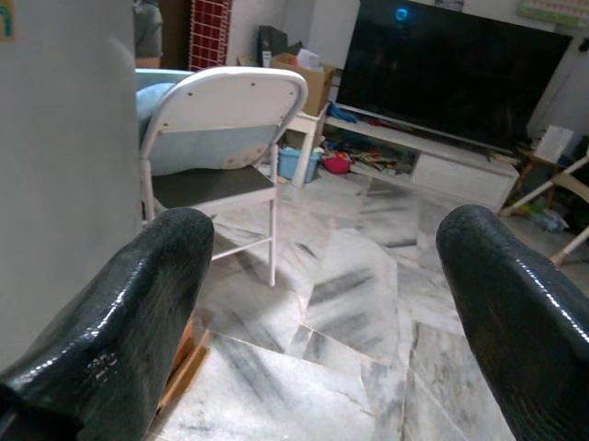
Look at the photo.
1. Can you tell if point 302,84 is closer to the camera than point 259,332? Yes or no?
Yes
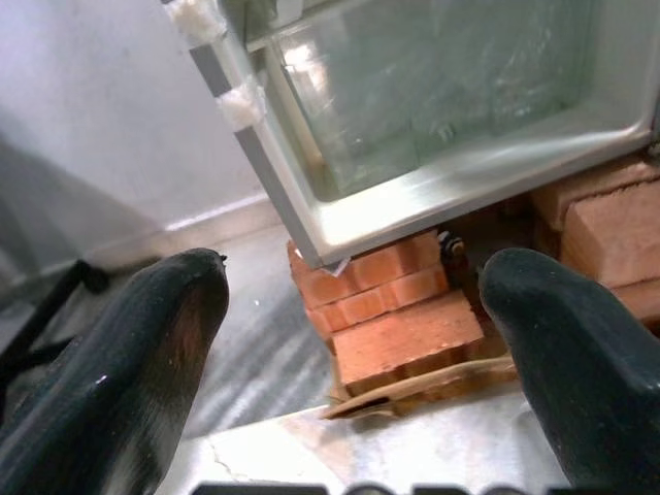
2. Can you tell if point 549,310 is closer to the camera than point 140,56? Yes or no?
Yes
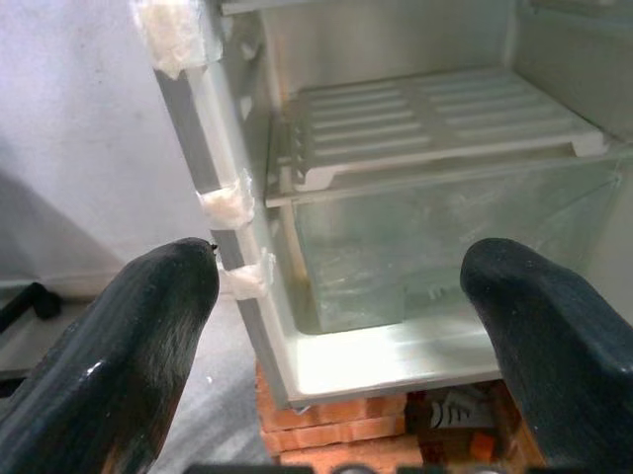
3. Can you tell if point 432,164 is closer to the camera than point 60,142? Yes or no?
Yes
